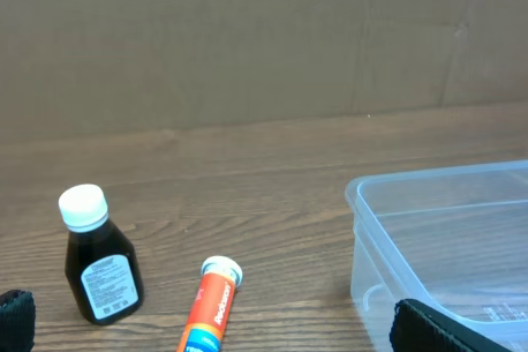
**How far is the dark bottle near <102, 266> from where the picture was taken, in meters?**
approx. 0.267 meters

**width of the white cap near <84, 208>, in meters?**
approx. 0.029 meters

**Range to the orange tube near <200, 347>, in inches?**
approx. 9.4 inches

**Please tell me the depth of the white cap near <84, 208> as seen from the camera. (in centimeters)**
approx. 25.1 centimeters

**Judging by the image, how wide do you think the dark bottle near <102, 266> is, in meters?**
approx. 0.047 meters

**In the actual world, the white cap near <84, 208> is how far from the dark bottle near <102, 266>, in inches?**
approx. 1.8 inches

